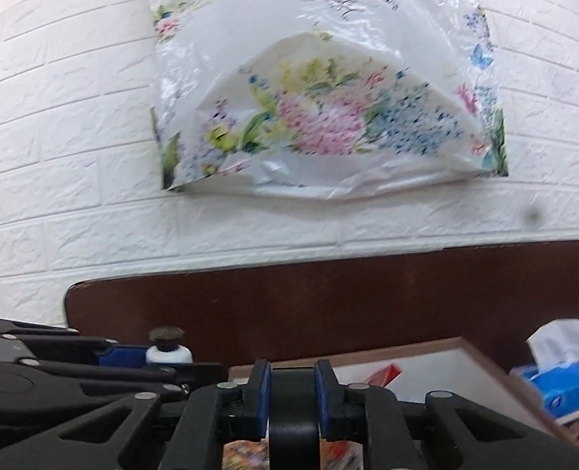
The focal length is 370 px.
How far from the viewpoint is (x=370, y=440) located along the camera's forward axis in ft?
0.212

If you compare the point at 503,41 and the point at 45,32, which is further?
the point at 503,41

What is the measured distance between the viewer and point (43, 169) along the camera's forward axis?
42.8 centimetres

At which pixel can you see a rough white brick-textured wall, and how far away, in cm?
(10, 140), 41.9 cm

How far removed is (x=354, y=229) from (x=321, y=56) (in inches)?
8.52

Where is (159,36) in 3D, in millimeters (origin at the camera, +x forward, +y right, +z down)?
(400, -160, -252)

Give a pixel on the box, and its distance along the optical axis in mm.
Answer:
(477, 356), 389 mm

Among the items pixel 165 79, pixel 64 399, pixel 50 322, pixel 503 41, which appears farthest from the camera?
pixel 503 41

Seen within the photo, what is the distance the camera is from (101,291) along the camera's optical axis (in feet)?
1.400

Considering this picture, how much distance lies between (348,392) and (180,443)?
0.164 ft

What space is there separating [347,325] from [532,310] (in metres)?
0.290

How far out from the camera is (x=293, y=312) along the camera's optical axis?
1.449 feet

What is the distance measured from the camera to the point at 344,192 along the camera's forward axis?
0.440 metres

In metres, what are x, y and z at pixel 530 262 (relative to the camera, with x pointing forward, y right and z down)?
(0.460, 0.348, 0.030)

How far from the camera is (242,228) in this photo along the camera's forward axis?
1.504 ft

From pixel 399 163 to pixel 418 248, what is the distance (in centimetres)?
12.0

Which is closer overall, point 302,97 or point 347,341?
point 302,97

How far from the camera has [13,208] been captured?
0.424 m

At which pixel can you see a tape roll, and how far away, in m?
(292, 434), 0.085 m

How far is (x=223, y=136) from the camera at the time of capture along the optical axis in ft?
1.287
